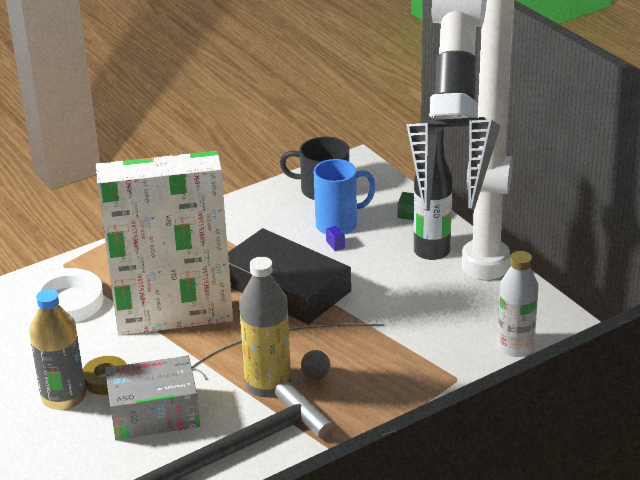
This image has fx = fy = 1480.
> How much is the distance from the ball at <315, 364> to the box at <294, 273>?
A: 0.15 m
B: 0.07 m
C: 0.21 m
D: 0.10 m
C
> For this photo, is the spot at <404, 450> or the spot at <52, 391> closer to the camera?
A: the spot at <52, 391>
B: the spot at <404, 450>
B
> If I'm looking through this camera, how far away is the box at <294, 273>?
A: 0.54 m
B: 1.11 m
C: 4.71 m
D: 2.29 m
D
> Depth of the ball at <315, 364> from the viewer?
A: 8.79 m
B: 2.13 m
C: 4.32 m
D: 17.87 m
B
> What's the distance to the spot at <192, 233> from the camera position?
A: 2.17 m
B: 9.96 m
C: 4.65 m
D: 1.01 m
A
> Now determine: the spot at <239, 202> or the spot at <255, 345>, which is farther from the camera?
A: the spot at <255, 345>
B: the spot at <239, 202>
B
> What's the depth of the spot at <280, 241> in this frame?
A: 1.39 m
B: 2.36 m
B
